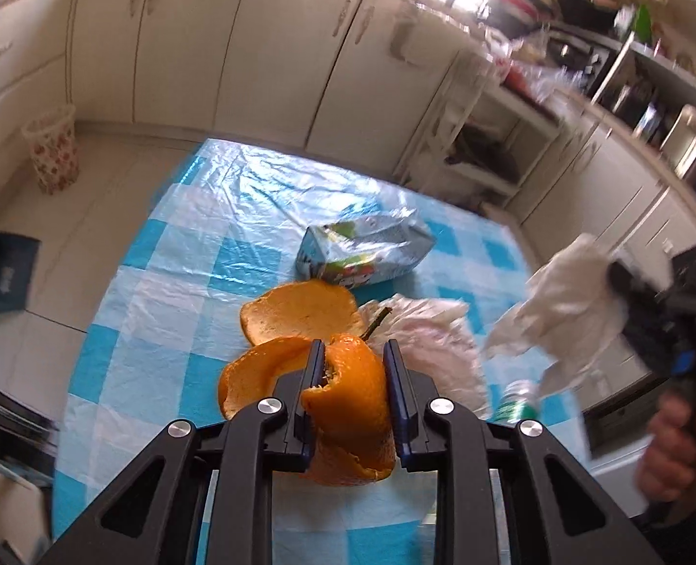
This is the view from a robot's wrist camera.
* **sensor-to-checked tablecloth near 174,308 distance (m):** 0.192
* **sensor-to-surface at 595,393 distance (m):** 0.537
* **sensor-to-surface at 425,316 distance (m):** 0.222
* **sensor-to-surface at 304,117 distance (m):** 0.933
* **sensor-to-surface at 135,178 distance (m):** 0.790
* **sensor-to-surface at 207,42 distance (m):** 0.659
